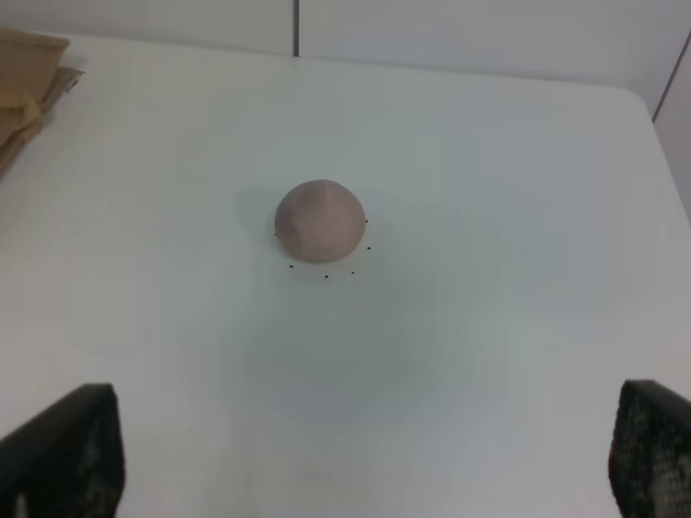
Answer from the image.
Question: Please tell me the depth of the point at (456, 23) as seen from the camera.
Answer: Roughly 68 cm

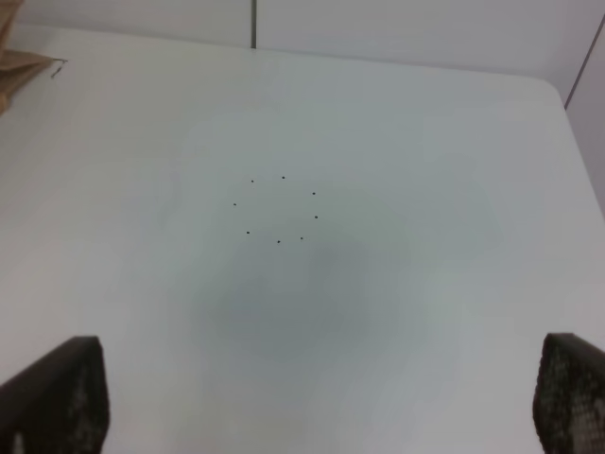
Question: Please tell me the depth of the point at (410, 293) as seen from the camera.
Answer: Roughly 47 cm

